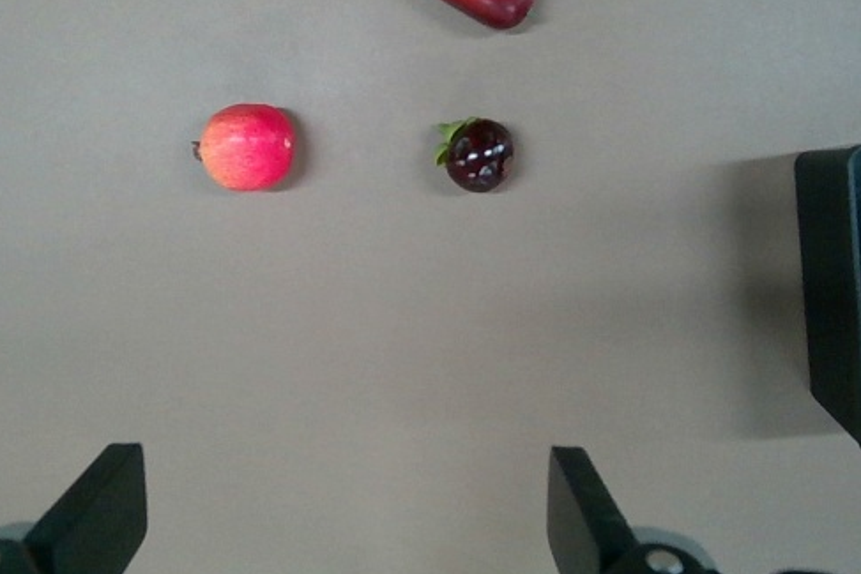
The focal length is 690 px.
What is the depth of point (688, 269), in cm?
60.4
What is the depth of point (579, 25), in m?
0.588
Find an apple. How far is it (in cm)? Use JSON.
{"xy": [244, 149], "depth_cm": 56.5}
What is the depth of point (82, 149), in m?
0.648
